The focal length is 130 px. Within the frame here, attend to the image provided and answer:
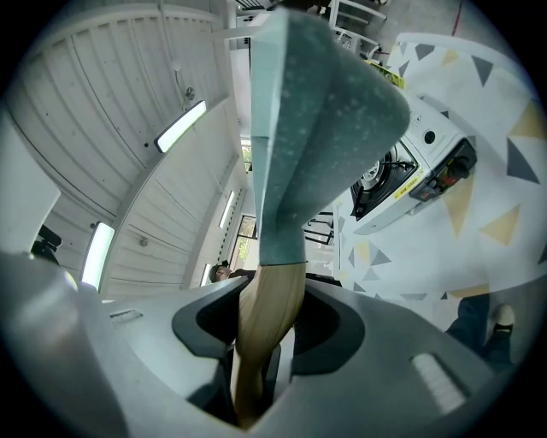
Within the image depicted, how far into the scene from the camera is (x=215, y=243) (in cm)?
416.1

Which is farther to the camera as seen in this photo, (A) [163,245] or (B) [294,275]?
(A) [163,245]

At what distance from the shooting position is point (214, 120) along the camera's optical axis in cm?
247.1

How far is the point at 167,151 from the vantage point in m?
1.364

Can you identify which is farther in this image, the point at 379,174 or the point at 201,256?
the point at 201,256

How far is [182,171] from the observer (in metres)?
2.011

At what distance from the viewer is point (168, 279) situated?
77.69 inches

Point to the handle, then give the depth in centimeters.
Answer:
[267,313], 6.8 centimeters

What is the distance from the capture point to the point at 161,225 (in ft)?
5.766

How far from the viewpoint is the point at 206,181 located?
2912mm

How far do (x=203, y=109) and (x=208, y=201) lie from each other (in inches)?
85.73

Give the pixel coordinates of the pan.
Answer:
(320, 111)

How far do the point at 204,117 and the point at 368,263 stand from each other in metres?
3.266

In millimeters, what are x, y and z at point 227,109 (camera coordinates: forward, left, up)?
(2739, 1174, 2873)

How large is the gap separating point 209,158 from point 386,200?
3413 mm

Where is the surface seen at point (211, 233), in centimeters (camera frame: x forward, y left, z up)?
(365.3, 181.0, -44.9)

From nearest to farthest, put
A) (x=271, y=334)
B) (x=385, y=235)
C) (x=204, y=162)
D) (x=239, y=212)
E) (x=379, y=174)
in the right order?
1. (x=271, y=334)
2. (x=379, y=174)
3. (x=385, y=235)
4. (x=204, y=162)
5. (x=239, y=212)

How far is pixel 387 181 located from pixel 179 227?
287.0 centimetres

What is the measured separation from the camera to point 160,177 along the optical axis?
1546 millimetres
